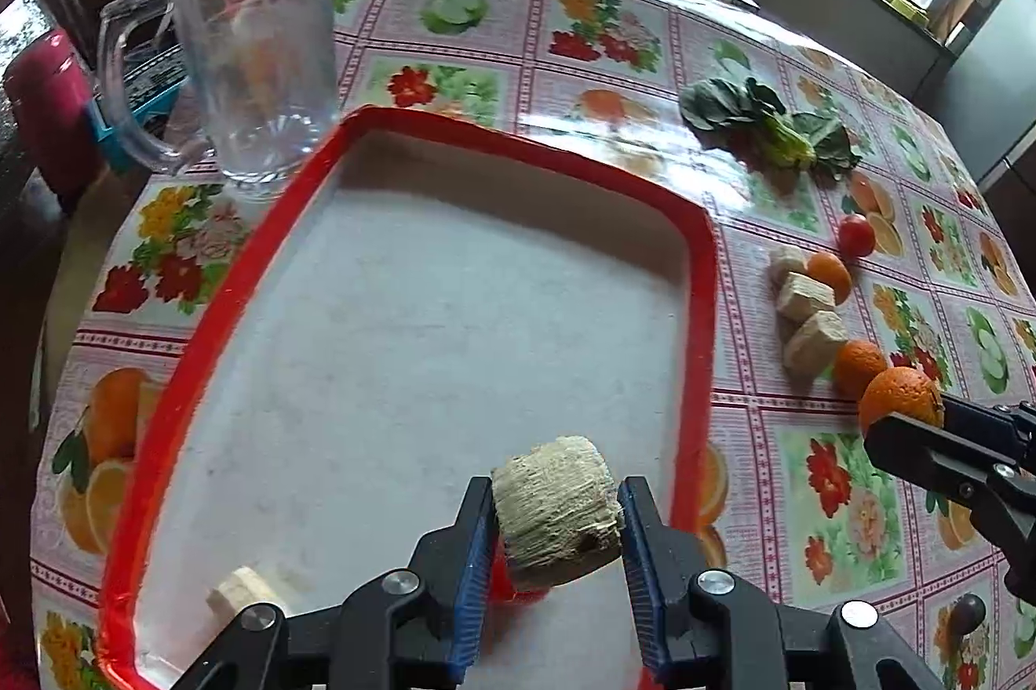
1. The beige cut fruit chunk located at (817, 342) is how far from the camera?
approx. 231 millimeters
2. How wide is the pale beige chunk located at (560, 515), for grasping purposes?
approx. 26 millimeters
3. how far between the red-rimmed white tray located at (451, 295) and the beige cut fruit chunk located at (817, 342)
approx. 188 millimeters
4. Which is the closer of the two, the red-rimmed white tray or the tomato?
the red-rimmed white tray
